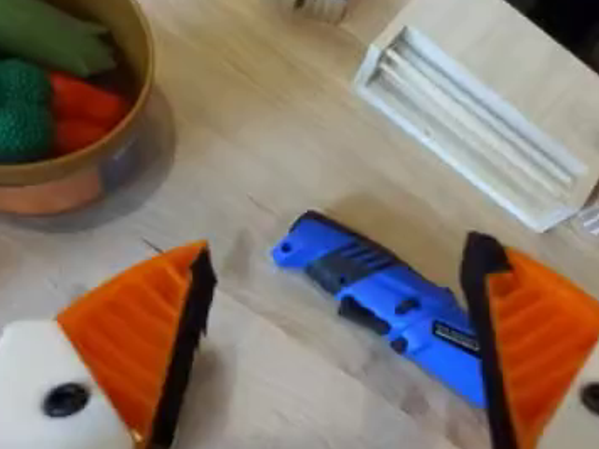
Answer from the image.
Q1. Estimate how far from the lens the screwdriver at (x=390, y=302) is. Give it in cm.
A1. 40.1 cm

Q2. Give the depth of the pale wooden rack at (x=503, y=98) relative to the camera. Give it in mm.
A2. 473 mm

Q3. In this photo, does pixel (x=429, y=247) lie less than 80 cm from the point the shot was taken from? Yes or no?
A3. yes

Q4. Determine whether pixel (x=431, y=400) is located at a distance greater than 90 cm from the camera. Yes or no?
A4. no

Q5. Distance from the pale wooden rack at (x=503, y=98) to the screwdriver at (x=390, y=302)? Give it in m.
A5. 0.191 m

